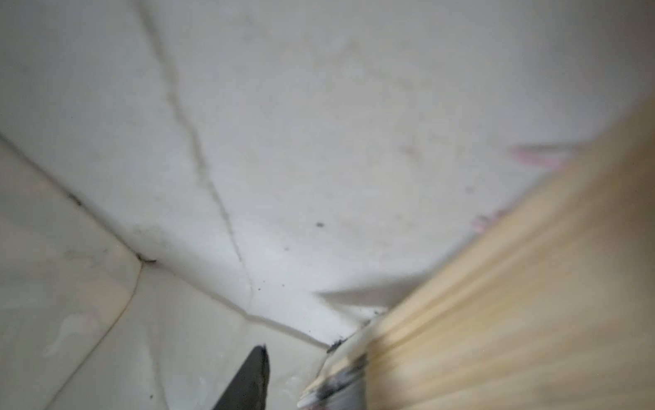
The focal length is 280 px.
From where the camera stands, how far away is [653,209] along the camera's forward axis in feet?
0.114

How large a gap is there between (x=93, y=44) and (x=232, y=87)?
0.024m

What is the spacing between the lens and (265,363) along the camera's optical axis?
3.50 inches

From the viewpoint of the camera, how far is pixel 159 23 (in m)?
0.040

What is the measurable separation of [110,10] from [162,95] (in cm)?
1.2

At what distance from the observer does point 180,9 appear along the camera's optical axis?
3.9 centimetres

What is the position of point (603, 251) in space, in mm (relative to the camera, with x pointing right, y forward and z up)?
(38, 38, -6)

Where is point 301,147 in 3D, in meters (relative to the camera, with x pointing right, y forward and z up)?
(-0.004, 0.047, 0.009)

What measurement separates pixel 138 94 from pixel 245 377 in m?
0.069

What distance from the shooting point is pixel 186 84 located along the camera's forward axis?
0.148 feet

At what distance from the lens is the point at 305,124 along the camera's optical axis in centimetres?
4.4

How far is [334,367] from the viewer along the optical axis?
9.8 cm

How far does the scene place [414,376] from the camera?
64 millimetres

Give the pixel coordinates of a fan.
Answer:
[544, 305]
